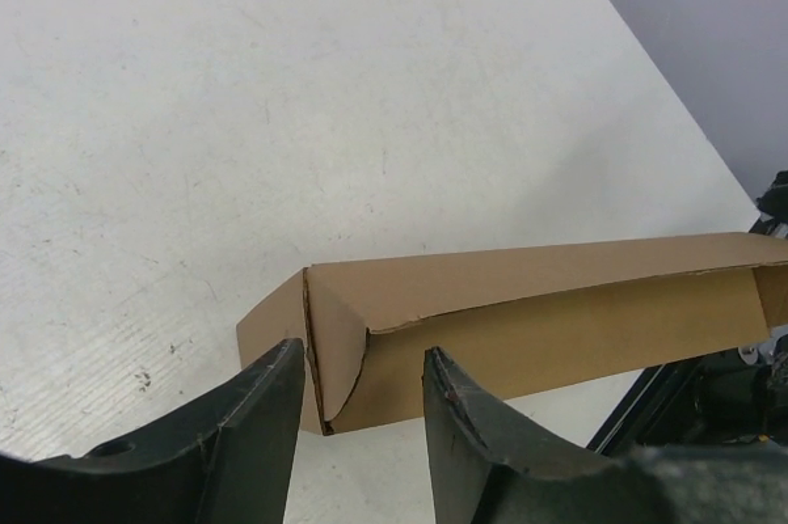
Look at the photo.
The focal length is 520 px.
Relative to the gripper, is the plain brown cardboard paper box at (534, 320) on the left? no
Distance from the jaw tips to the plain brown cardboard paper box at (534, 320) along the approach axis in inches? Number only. 2.2
